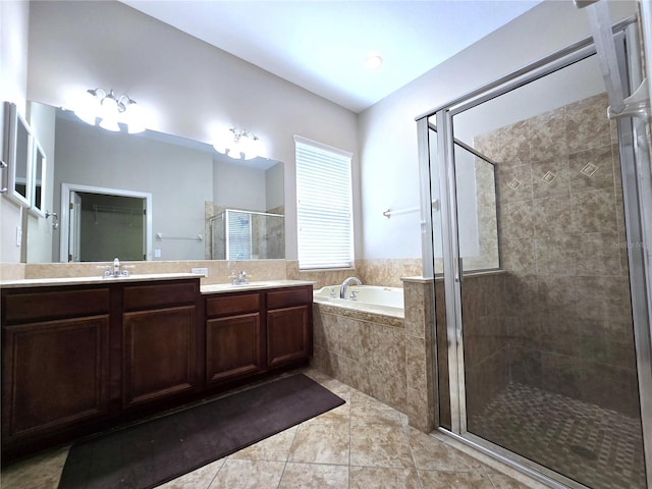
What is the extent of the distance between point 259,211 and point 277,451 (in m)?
2.08

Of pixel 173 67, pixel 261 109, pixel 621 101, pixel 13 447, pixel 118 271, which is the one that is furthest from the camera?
pixel 261 109

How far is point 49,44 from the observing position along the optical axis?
1891mm

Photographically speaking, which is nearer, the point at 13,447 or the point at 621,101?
the point at 621,101

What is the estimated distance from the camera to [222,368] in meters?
1.96

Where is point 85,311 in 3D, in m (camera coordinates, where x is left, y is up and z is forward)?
(1.32, -0.37, 1.50)

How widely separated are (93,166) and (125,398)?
1640 mm

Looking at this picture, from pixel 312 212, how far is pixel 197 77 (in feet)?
5.63

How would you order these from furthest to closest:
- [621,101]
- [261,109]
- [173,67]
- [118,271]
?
[261,109] → [173,67] → [118,271] → [621,101]

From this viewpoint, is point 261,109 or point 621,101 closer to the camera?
point 621,101

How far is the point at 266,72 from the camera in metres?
2.96

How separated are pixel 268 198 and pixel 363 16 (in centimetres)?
181

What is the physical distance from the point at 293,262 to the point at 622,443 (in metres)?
2.54

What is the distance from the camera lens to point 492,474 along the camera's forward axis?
1.22 meters

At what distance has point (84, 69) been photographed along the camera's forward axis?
6.59 ft

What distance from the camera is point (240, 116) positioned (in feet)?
9.09

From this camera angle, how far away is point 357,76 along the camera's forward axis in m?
3.05

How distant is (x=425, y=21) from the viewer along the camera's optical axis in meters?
2.35

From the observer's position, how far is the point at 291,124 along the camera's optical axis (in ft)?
10.3

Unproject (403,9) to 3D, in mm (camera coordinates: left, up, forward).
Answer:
(-639, 1924, 2232)

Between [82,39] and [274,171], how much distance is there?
1.73 metres

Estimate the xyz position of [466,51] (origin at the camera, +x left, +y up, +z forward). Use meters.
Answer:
(-1.36, 1.88, 2.65)

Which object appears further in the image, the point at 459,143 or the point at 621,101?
the point at 459,143
